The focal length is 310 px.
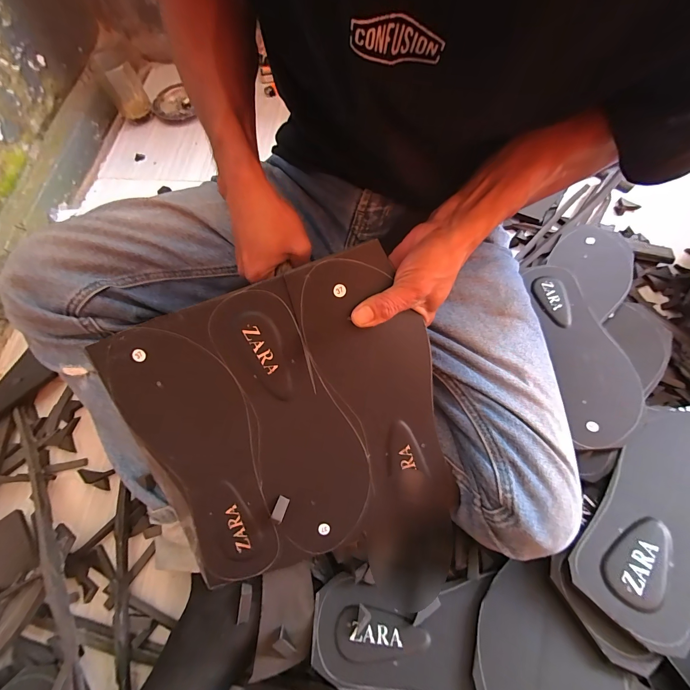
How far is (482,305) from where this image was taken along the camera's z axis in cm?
33.0

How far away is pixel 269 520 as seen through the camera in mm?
290

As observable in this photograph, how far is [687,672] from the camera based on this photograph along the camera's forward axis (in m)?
0.239

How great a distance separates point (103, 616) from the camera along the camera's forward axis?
1.132 ft

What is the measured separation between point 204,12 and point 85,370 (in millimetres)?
334

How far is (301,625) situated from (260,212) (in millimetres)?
376

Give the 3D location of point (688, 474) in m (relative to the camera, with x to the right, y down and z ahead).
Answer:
(0.332, 0.126, 0.300)

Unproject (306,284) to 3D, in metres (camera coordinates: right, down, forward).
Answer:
(-0.031, -0.049, 0.251)

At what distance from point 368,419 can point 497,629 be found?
20.4 cm

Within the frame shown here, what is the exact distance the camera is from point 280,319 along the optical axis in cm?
26.0

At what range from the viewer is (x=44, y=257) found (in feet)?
0.946

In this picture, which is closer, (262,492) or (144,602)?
(262,492)

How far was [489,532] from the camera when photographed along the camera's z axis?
27.0 centimetres

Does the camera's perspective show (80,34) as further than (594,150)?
Yes

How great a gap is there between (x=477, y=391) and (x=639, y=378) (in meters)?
0.216

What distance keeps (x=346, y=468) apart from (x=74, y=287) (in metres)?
0.305

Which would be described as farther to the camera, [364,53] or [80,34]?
[80,34]

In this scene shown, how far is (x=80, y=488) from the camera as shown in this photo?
39.5 cm

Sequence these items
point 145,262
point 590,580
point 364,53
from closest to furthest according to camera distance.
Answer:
point 364,53, point 590,580, point 145,262

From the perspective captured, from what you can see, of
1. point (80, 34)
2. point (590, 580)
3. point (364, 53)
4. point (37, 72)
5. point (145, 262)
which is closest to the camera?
point (364, 53)

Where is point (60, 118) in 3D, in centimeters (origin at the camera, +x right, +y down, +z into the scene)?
(-52.9, -42.0, 57.7)

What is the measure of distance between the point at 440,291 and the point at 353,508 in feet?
0.701

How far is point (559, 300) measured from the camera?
415mm
